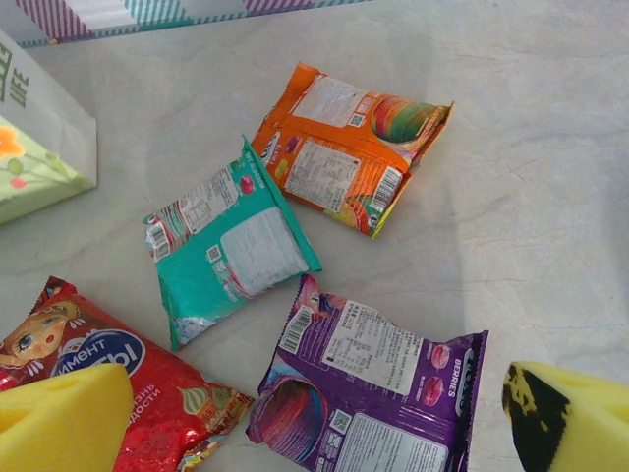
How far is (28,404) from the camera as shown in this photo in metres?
0.07

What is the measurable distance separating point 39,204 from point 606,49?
1.925 ft

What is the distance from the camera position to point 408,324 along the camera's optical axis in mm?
294

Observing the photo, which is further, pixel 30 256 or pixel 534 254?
pixel 30 256

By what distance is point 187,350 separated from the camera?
0.33 m

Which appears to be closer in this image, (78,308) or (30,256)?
(78,308)

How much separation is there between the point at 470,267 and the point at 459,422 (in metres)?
0.11

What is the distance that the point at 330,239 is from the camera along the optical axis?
0.34m

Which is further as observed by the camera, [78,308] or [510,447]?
[78,308]

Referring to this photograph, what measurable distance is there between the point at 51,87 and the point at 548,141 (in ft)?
1.59

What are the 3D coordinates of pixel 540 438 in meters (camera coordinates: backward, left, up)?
(-0.080, -0.048, -0.042)

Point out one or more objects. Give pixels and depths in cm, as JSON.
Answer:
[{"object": "purple packet", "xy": [383, 384], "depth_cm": 24.6}]

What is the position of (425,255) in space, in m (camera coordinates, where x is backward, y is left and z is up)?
(-0.310, -0.092, -0.014)

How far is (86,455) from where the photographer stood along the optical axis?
7.7cm

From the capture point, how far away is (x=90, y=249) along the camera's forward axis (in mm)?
408

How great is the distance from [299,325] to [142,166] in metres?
0.28

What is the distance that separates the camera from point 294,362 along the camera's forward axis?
0.27m

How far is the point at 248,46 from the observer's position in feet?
1.50
